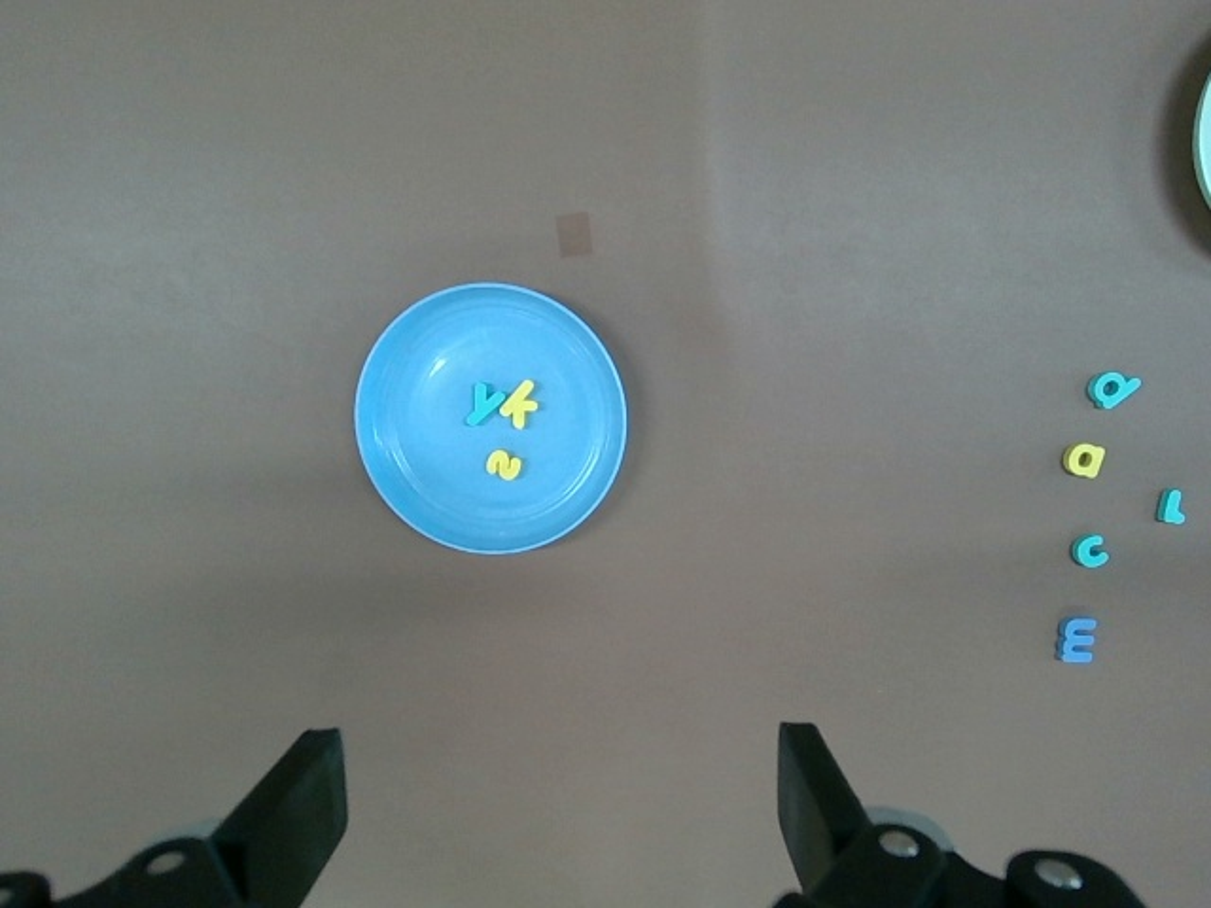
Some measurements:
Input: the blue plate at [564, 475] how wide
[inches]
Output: 7.8 inches
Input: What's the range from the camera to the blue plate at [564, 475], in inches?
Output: 21.8 inches
